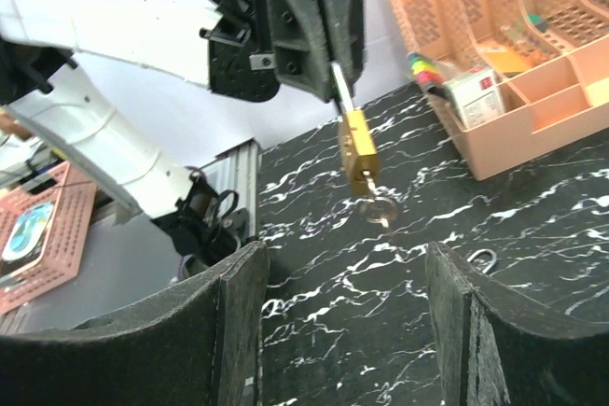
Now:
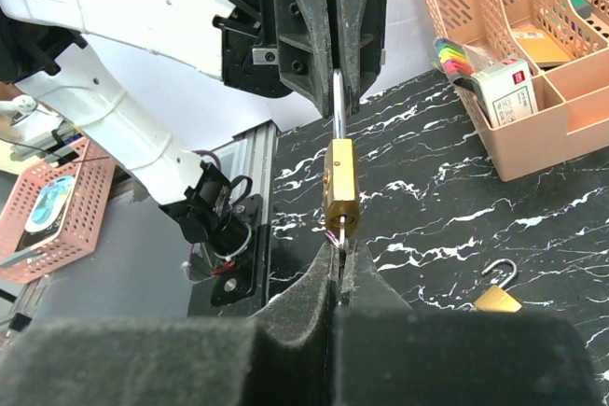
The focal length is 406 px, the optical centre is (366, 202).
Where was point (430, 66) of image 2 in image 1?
[404, 80]
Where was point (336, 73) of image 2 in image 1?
[334, 63]
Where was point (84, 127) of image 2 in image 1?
[76, 144]
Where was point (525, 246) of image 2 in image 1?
[502, 237]
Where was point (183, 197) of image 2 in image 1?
[174, 209]
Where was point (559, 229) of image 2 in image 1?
[531, 218]
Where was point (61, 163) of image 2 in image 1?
[37, 191]
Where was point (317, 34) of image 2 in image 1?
[312, 33]
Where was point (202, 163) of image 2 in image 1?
[191, 176]
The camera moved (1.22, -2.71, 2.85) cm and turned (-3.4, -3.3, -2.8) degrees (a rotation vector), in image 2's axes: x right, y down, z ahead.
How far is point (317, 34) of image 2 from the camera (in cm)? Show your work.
Match in image 1: (312, 33)
Lens distortion: small
Without the rotation = (312, 33) rotated by (3.4, 3.3, 2.8) degrees = (344, 3)
Parallax in y = 3 - 34 = -31 px
Pixels from centre = 3 - 202 = -199 px
Depth = (focal length × move down - pixels from centre × move ahead) / parallax = (406 × (-2.71) - (-199) × 2.85) / (-31) = (-1100.26 - (-567.15)) / (-31) = -533.11 / (-31) = 17.2 cm
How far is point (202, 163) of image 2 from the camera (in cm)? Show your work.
Match in image 1: (191, 176)
Lens distortion: small
Without the rotation = (191, 176) rotated by (3.4, 3.3, 2.8) degrees = (219, 145)
Parallax in y = 145 - 163 = -18 px
Pixels from centre = 145 - 202 = -57 px
Depth = (focal length × move down - pixels from centre × move ahead) / parallax = (406 × (-2.71) - (-57) × 2.85) / (-18) = (-1100.26 - (-162.45)) / (-18) = -937.81 / (-18) = 52.1 cm
